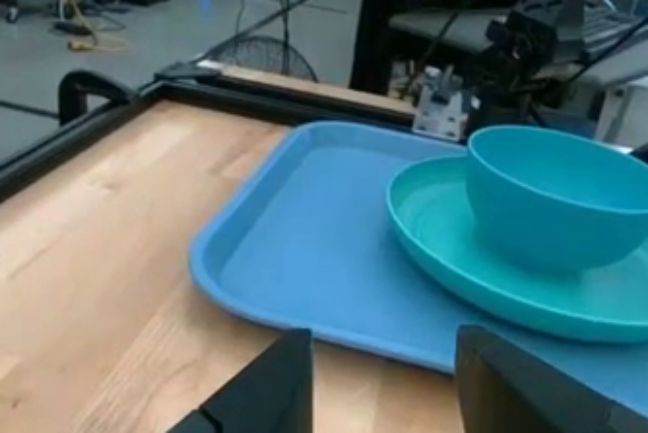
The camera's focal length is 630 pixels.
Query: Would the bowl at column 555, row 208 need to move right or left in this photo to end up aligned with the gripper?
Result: left
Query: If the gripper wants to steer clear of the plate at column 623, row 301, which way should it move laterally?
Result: left
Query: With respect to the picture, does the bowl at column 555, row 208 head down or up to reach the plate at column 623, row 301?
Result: down
